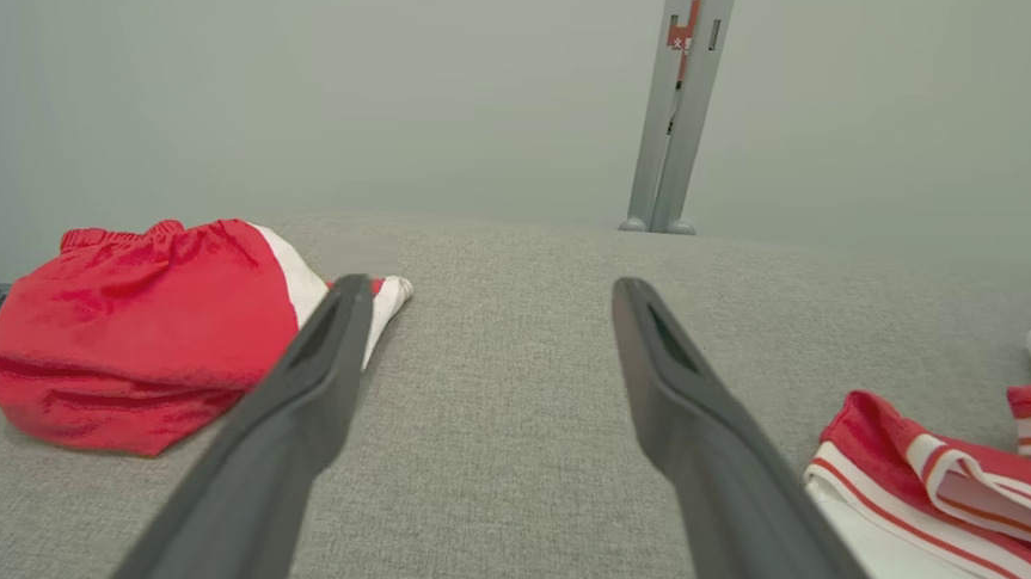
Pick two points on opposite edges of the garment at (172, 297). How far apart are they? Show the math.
Physical size ≈ 16.1 cm
Endpoints: (30, 433), (250, 224)
Size in the image = sqrt((250 - 30)^2 + (433 - 224)^2) = 303 px
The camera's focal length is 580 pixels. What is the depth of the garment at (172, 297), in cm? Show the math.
Depth = focal length * physical size / size in the image = 580 * 16.1 / 303 = 30.8 cm
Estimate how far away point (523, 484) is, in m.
0.24
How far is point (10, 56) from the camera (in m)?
0.72
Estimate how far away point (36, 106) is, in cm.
74.7
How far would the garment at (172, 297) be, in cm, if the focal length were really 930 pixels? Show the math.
Depth = focal length * physical size / size in the image = 930 * 16.1 / 303 = 49.4 cm
